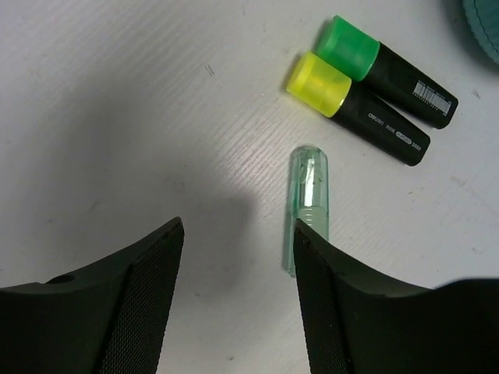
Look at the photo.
Please report the distance between the lens and the green-ended black marker @ (359, 56). Use centimeters. Return JSON.
=> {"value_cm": 17.9}
Where's the green-ended black marker @ (359, 56) relative to the claw, left or right? Return JSON.
=> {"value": "right"}
